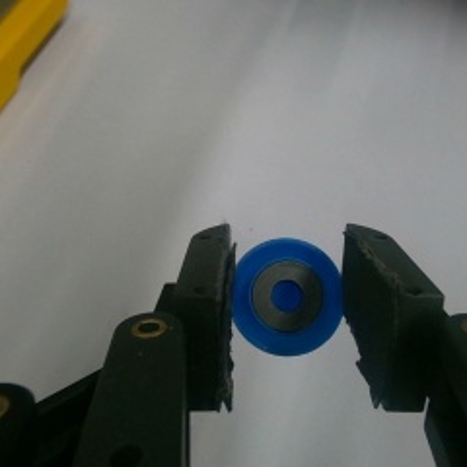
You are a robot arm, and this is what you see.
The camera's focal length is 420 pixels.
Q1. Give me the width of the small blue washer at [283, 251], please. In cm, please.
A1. approx. 2.2 cm

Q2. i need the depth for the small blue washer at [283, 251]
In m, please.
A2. approx. 0.091 m

